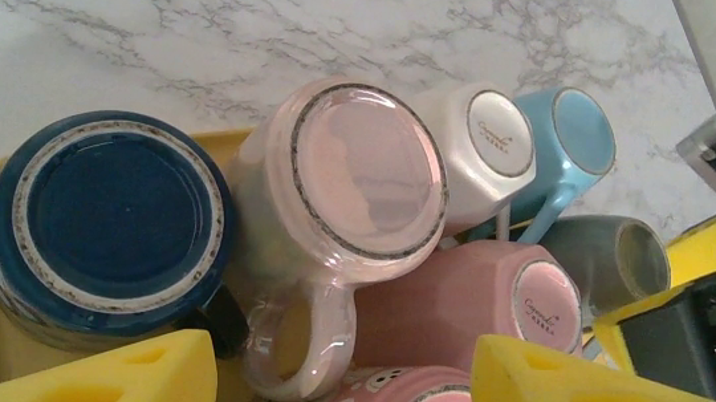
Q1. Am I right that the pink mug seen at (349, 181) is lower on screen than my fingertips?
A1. No

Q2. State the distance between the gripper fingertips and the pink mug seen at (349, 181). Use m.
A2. About 0.107 m

